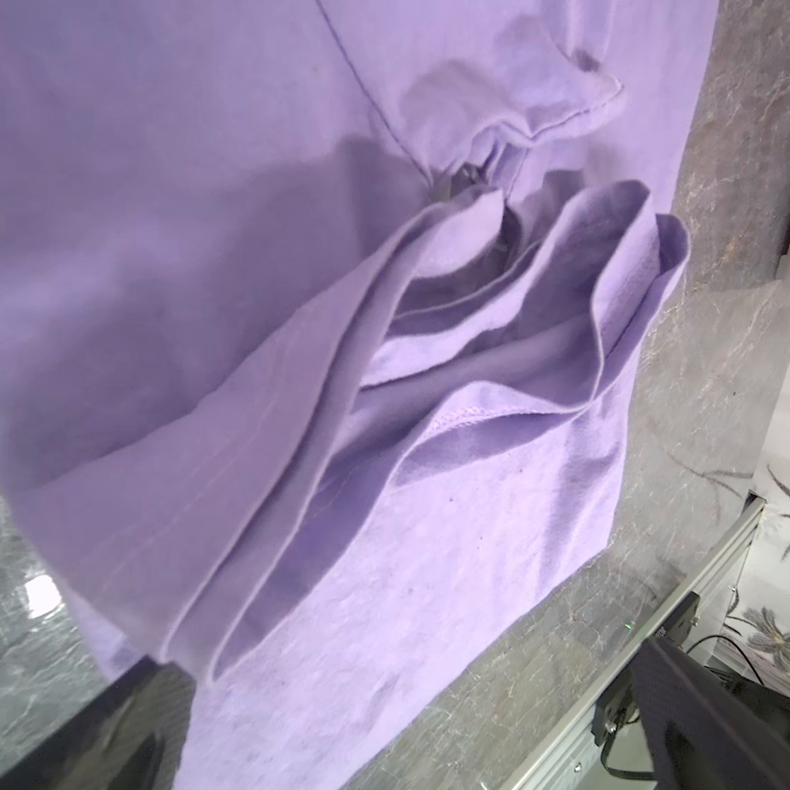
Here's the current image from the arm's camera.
how far left right up down to get on the cloth seen at x=237, y=148
Answer:
left: 0.038 m; up: 0.090 m
Measured only along the gripper's pointing direction, how far away from the fingertips is the cloth seen at x=237, y=148?
Answer:
roughly 0.052 m
